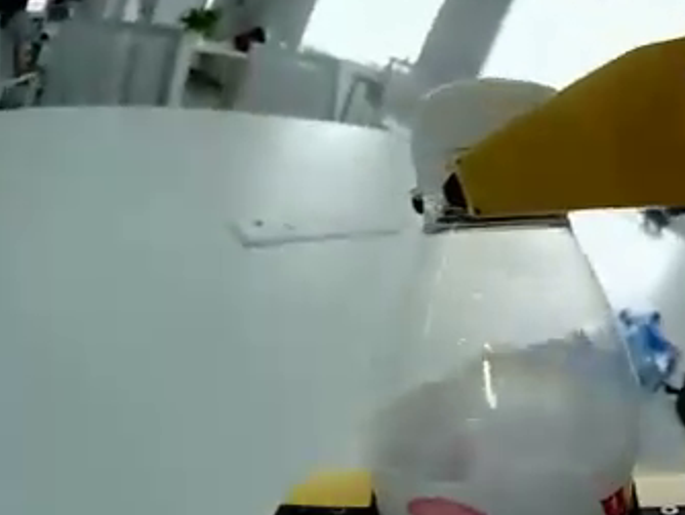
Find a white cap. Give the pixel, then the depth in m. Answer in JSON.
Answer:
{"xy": [480, 111], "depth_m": 0.071}

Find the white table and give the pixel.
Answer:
[81,333]

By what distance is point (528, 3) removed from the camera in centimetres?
241.1

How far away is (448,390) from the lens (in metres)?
0.072

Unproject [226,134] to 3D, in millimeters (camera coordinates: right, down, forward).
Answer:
(-221, -217, 753)

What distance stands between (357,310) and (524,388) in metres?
0.295

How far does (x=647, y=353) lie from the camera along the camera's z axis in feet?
1.109

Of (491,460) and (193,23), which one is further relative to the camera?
(193,23)

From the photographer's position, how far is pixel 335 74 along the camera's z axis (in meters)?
1.671

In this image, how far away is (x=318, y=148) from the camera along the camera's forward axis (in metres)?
0.828

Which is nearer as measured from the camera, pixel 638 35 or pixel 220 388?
pixel 220 388

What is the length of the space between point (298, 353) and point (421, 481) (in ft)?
0.747

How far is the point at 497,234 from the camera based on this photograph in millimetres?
73

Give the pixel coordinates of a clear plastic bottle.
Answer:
[501, 436]

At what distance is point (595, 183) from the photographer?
54 mm

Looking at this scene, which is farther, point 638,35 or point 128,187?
point 638,35

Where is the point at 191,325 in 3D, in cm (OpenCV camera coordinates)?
(-10.8, 4.4, 29.1)

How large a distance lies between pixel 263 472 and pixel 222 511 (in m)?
0.033

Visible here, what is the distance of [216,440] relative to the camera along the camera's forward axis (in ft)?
0.698

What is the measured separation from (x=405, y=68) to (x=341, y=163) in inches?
55.86
